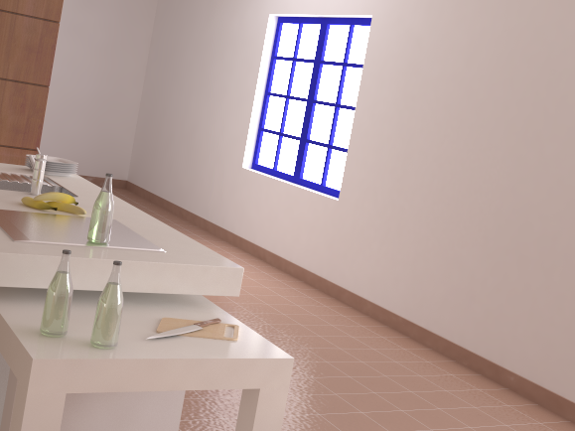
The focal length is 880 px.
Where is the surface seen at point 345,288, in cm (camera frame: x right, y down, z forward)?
(43, 54, 655)

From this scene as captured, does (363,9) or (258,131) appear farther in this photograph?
(258,131)

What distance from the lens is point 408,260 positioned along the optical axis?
5.92 meters

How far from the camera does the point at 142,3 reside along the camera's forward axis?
34.5 feet

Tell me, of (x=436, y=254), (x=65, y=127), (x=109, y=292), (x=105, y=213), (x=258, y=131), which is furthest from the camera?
(x=65, y=127)

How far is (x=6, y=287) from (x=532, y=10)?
352 centimetres

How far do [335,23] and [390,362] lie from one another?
3.22 meters

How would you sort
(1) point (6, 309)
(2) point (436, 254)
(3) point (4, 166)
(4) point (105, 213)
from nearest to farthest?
1. (1) point (6, 309)
2. (4) point (105, 213)
3. (3) point (4, 166)
4. (2) point (436, 254)

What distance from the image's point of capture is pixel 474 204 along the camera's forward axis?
5.39 meters

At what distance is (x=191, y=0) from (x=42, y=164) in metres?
6.28

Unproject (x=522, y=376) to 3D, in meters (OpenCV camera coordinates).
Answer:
(1.32, 0.91, 4.91)

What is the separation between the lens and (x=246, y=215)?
8.05 meters

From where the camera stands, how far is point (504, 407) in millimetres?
4627

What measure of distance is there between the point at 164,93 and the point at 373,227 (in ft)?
14.9

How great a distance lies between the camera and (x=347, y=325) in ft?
19.2

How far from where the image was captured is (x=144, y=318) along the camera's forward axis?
9.06ft

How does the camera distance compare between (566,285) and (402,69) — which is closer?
(566,285)

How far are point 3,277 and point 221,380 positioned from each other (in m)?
0.71

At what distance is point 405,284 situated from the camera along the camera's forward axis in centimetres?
592

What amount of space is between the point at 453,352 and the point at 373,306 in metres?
0.90

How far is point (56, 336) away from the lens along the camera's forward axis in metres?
2.43

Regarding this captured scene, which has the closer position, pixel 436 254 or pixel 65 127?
pixel 436 254

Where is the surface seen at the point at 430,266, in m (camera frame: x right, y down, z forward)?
(0.93, 0.33, 5.71)
